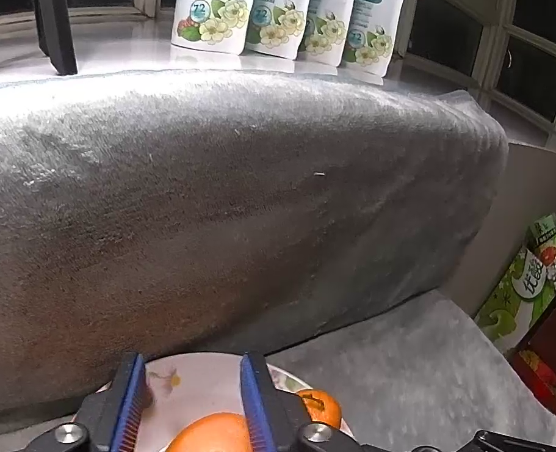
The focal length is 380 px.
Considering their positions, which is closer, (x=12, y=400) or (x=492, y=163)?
(x=12, y=400)

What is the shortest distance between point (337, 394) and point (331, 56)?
333 mm

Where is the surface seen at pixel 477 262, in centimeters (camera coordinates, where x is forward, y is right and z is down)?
(51.2, 30.7, 4.5)

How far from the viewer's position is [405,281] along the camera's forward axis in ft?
1.106

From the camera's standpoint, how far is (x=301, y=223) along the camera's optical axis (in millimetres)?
212

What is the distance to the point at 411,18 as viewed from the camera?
1148 millimetres

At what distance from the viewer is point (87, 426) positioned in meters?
0.071

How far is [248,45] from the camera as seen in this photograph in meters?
0.351

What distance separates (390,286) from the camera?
0.326 metres

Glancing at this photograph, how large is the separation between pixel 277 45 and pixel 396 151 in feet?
0.627

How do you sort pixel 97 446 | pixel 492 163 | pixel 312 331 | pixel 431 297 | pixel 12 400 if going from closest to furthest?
pixel 97 446, pixel 12 400, pixel 312 331, pixel 492 163, pixel 431 297

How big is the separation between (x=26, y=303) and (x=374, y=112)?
0.207 m

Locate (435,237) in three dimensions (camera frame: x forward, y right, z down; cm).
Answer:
(32.8, 14.8, 0.8)

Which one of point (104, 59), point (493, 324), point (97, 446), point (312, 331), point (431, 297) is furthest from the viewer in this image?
point (493, 324)

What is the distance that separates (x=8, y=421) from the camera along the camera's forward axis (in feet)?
0.554

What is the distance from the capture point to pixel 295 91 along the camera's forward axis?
185mm

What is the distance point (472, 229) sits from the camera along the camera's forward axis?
0.366 m

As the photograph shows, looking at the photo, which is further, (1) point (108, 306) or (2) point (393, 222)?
(2) point (393, 222)

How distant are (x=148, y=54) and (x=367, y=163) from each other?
0.633ft

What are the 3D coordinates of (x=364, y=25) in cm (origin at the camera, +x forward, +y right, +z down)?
(39.2, 11.2, -23.4)

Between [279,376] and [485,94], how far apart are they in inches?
75.32

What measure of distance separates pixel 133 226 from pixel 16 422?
16.5cm

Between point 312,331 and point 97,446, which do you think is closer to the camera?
point 97,446
